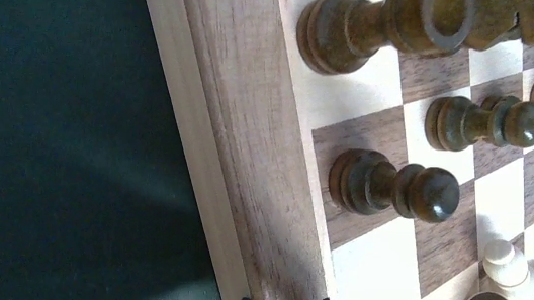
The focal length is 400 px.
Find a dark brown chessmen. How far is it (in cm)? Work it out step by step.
Pixel: (366, 185)
Endpoints: (329, 177), (458, 194)
Size in pixels = sqrt((458 - 329)^2 + (194 - 177)^2) = 130 px
Actual size ≈ 2.9 cm
Depth = focal length * actual size / size in pixels = 400 * 2.9 / 130 = 8.9 cm
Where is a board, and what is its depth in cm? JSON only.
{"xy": [267, 124], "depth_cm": 8.3}
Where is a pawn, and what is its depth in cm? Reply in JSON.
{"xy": [505, 120], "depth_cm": 9.4}
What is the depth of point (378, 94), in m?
0.099
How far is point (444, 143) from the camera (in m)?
0.109
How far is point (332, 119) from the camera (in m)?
0.092
